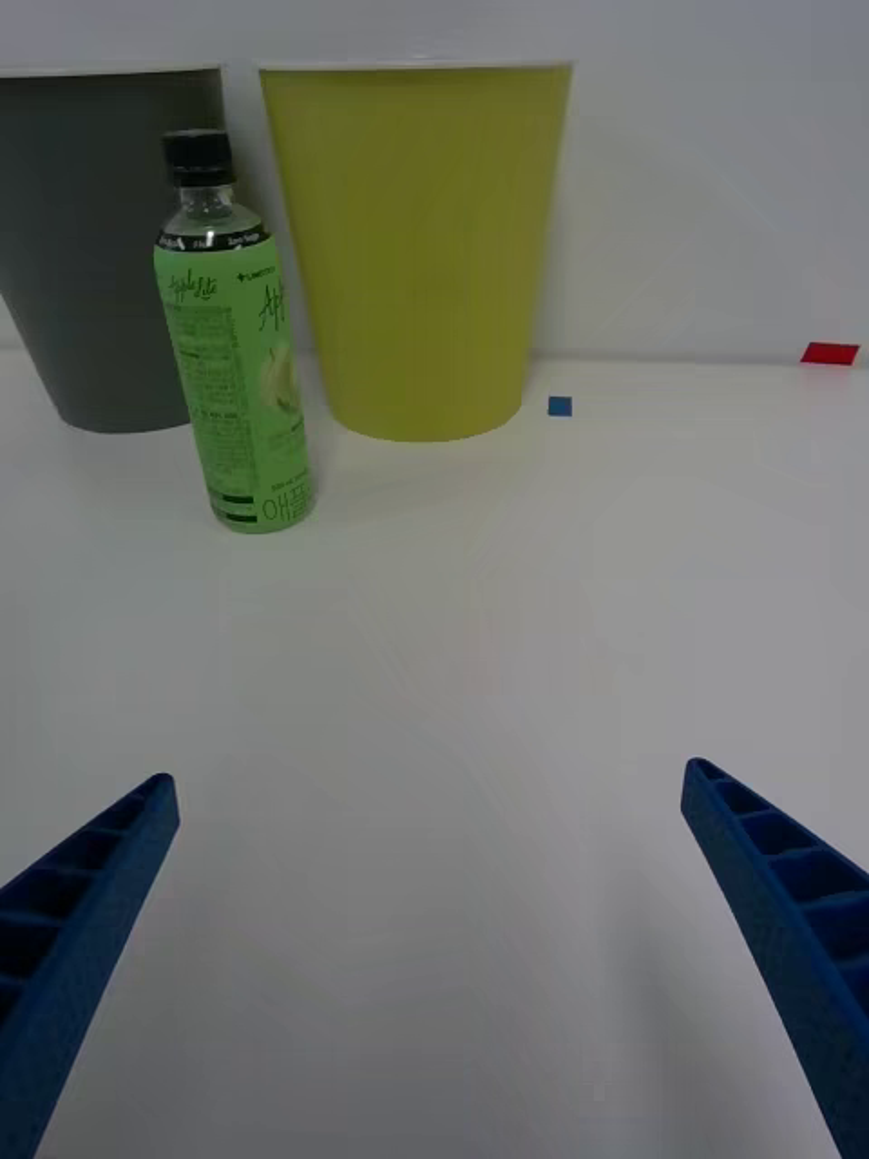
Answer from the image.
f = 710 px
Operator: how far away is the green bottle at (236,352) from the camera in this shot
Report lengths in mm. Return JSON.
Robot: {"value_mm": 362}
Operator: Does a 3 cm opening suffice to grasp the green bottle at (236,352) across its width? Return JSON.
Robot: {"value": false}
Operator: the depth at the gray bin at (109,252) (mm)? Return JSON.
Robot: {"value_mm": 461}
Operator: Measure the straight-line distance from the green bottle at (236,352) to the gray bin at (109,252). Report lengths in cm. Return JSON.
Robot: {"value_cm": 17.9}
